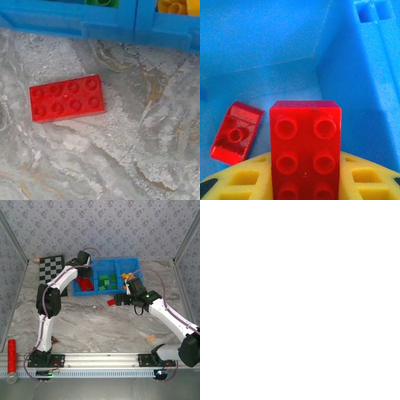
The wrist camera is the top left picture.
> Would you mind estimating how wide the loose red brick @ (67, 98) is? Roughly is fine.
~33 mm
> real length of the loose red brick @ (67, 98)? Roughly is fine.
~64 mm
